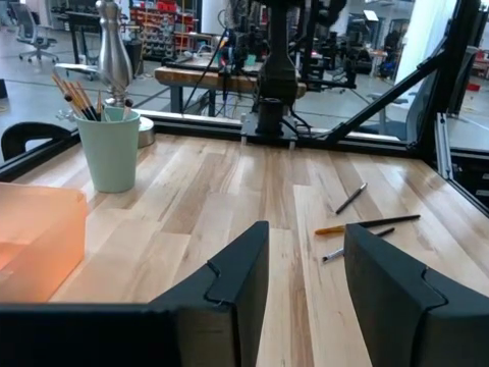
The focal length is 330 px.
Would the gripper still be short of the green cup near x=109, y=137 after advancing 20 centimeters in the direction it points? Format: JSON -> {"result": true}
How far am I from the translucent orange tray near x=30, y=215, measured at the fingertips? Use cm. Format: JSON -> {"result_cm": 36.0}
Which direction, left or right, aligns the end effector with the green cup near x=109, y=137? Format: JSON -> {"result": "left"}
